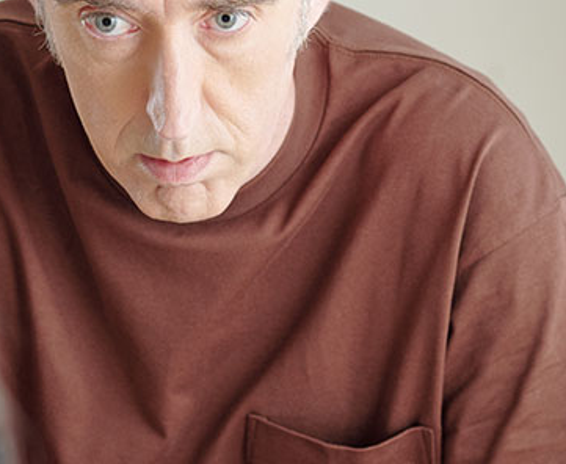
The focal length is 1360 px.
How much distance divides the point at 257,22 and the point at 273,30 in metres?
0.02

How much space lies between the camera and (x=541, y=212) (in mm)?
1280

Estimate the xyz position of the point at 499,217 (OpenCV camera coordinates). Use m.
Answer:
(0.20, -0.01, 1.28)

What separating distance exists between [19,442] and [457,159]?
19.9 inches

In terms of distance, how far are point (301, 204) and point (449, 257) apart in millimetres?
149

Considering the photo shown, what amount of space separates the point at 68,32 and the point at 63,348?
1.05 ft

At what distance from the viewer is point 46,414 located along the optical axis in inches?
52.7

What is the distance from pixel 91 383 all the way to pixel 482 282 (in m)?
0.39

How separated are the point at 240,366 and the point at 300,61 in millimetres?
306

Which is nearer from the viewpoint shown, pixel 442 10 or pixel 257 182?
pixel 257 182

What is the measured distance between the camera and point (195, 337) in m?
1.32

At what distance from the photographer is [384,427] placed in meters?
1.34

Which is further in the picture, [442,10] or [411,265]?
[442,10]

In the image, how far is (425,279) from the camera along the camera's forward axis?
130cm

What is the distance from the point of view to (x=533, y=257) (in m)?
1.27

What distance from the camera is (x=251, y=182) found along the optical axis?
1312 millimetres

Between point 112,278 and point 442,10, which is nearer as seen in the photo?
point 112,278

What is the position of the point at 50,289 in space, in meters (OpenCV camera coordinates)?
(-0.23, 0.06, 1.35)

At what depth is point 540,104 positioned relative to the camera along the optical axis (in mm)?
2114

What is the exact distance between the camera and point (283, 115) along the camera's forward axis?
1.32 metres

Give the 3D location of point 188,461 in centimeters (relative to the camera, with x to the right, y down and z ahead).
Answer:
(-9, 22, 134)
